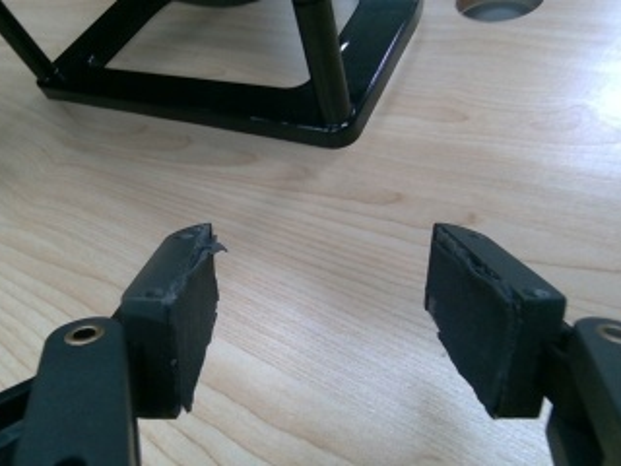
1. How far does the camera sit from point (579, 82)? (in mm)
Around 215 millimetres.
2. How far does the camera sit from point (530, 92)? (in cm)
21.8 centimetres or so.
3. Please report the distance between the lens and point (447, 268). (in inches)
The camera is 3.6 inches from point (447, 268).
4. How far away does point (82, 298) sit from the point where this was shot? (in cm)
It's about 20.8 centimetres away.
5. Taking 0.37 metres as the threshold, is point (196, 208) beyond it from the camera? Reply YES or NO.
NO
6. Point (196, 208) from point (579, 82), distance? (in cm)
Approximately 20.4 centimetres.
